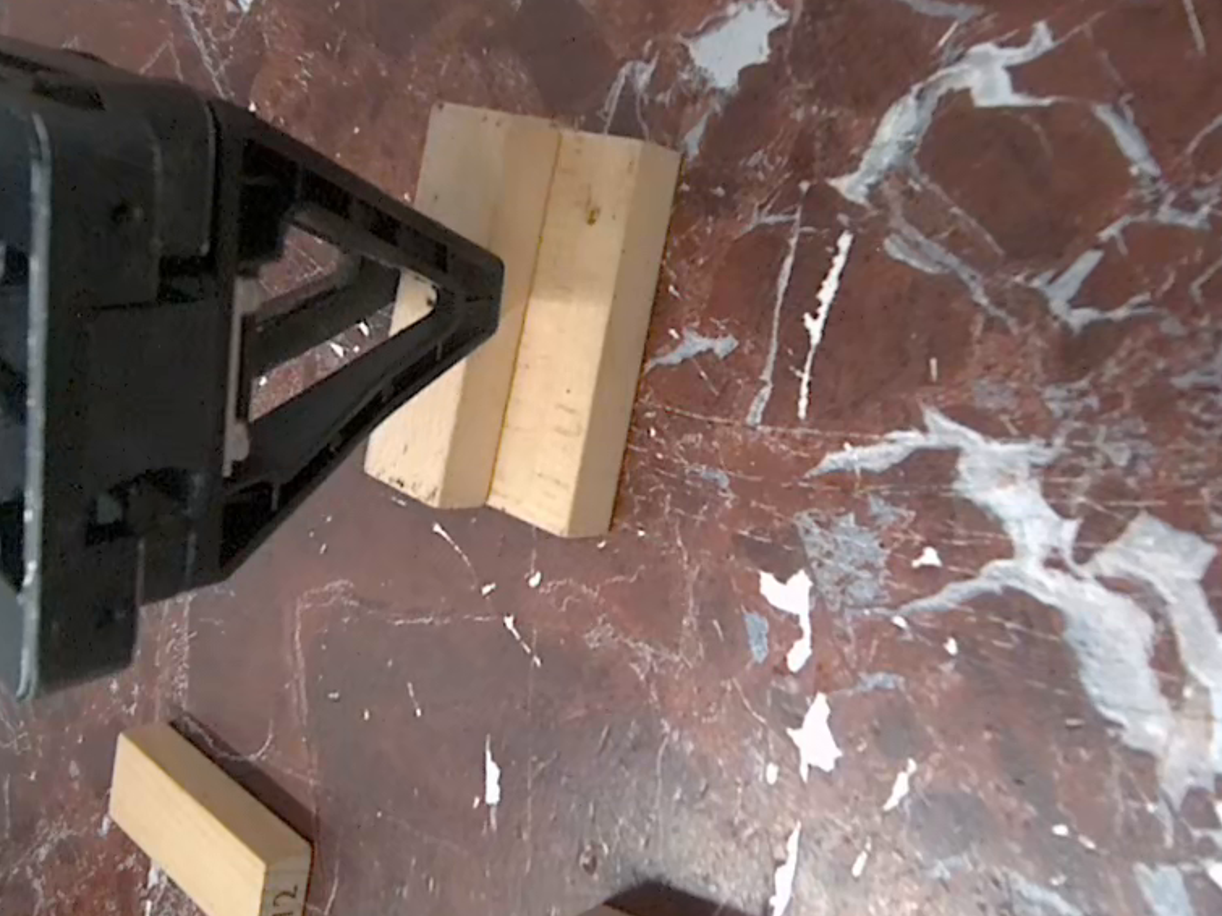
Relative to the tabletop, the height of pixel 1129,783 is 0 millimeters.
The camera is 183 millimeters above the tabletop.
